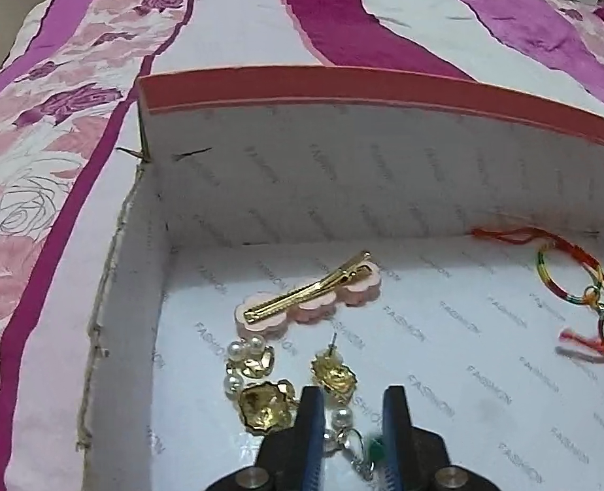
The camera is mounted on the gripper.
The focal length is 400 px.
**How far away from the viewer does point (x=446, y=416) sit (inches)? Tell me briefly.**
Point (x=446, y=416) appears at a camera distance of 5.0 inches.

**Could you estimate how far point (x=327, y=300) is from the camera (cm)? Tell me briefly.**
The z-distance from the camera to point (x=327, y=300) is 16.0 centimetres.

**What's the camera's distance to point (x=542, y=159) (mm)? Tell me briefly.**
Point (x=542, y=159) lies at roughly 175 millimetres from the camera.

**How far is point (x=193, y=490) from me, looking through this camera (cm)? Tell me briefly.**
Point (x=193, y=490) has a depth from the camera of 10.7 centimetres.

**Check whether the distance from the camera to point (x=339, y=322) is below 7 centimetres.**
no

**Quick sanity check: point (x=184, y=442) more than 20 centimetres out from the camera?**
no

